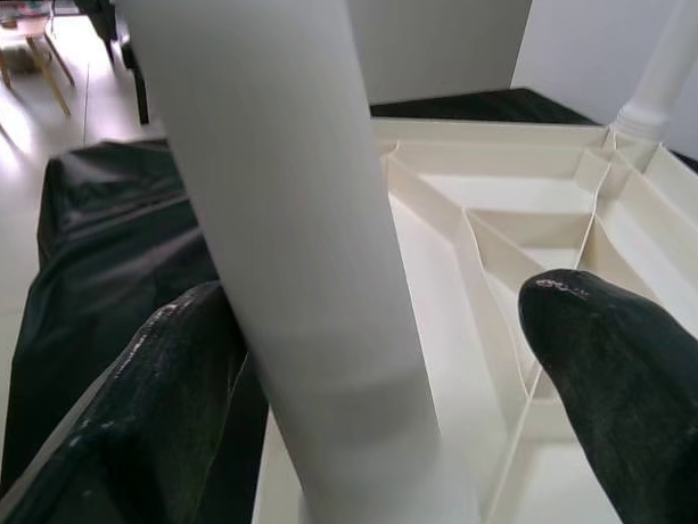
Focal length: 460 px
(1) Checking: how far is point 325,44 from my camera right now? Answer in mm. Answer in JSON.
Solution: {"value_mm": 65}
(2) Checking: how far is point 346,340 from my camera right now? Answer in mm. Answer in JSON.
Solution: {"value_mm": 79}
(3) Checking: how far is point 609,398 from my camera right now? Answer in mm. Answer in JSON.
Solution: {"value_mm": 69}
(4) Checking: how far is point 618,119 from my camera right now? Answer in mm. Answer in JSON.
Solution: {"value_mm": 423}
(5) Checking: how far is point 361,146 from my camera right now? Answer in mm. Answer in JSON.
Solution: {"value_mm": 72}
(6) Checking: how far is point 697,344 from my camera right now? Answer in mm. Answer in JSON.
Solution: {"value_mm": 66}
